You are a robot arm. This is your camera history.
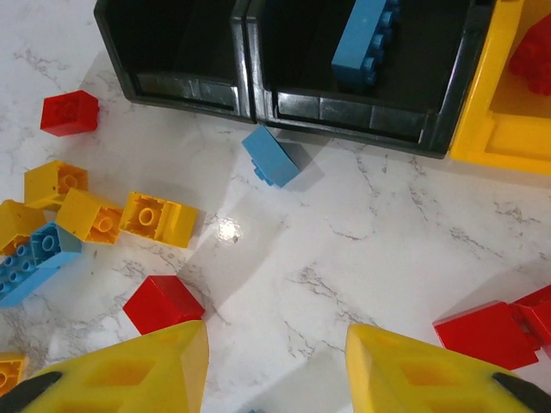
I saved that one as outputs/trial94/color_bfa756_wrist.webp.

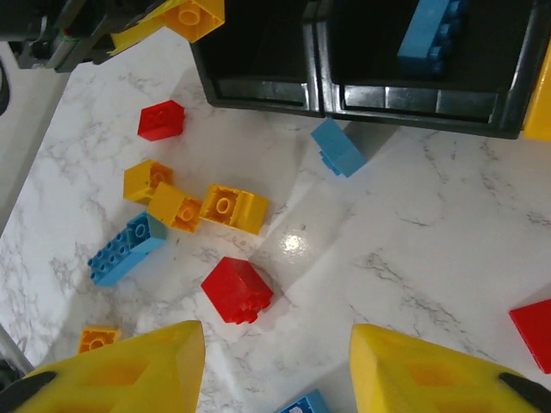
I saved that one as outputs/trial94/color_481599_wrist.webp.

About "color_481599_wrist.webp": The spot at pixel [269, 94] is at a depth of 267 millimeters.
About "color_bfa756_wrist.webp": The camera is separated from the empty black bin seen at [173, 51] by 288 millimeters.
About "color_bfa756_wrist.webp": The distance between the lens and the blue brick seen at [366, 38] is 208 millimeters.
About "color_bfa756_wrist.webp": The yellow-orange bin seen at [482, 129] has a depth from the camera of 168 millimeters.
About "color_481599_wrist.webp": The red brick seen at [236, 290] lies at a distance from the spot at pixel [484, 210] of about 171 millimeters.
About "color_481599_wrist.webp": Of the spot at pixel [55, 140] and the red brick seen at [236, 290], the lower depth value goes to the red brick seen at [236, 290].
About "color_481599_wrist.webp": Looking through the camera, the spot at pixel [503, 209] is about 202 millimeters away.
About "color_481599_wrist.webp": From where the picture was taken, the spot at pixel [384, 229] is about 235 millimeters away.
